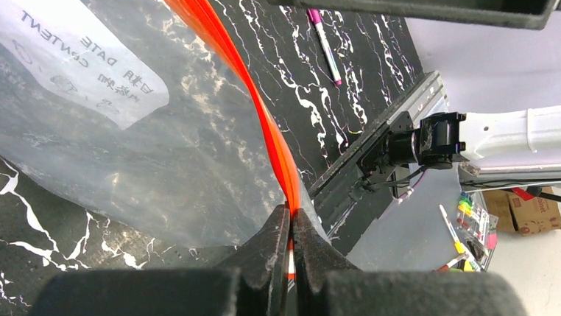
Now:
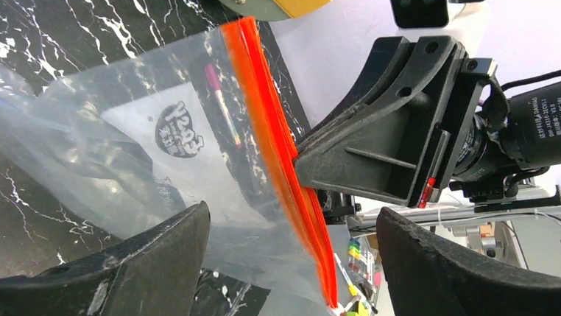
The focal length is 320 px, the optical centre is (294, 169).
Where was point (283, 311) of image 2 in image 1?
[378, 252]
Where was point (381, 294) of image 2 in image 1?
[494, 258]
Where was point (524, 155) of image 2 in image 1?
moved
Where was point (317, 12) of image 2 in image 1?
out of view
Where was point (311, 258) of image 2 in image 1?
moved
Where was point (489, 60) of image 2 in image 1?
moved
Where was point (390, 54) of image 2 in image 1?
moved
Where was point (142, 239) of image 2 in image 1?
on the gripper
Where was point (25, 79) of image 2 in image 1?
[150, 14]
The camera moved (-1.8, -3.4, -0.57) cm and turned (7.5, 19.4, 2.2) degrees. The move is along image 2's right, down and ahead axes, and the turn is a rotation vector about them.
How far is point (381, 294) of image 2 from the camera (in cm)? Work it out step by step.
Same point in image 1: (494, 258)
Lens distortion: small
With the camera's turn undone = (494, 258) rotated by (-7.5, -19.4, -2.2) degrees = (374, 284)
Disparity in y = 284 − 294 = -10 px
Pixels from centre = 284 − 169 = 115 px
Depth = (focal length × move down − pixels from centre × move ahead) ÷ disparity = (320 × (-3.4) − 115 × (-0.57)) ÷ (-10) = (-1088 − (-65.55)) ÷ (-10) = -1022.45 ÷ (-10) = 102.2 cm
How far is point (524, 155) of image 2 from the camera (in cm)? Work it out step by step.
Same point in image 1: it moved, so can't triangulate
Estimated depth ≈ 22.7 cm
